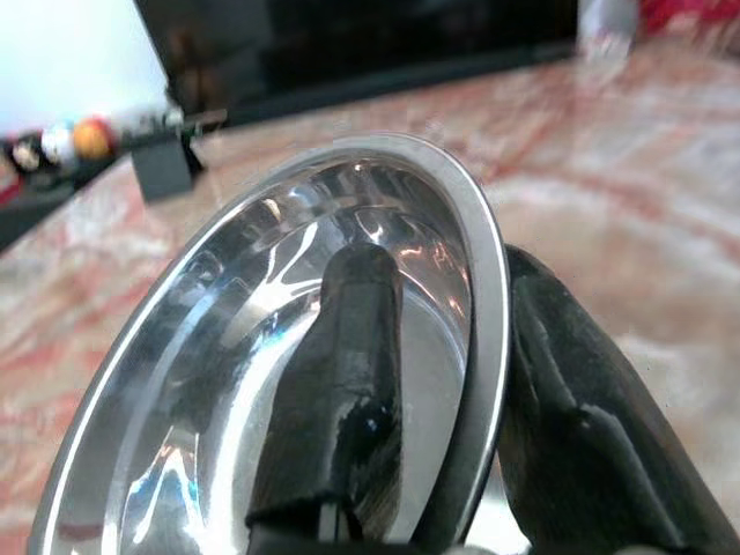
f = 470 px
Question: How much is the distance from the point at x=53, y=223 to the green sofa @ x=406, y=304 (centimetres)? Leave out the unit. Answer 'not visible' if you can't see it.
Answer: not visible

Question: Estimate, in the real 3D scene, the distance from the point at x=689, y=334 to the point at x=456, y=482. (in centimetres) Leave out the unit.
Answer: 22.7

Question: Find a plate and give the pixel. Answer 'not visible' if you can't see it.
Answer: x=231, y=347

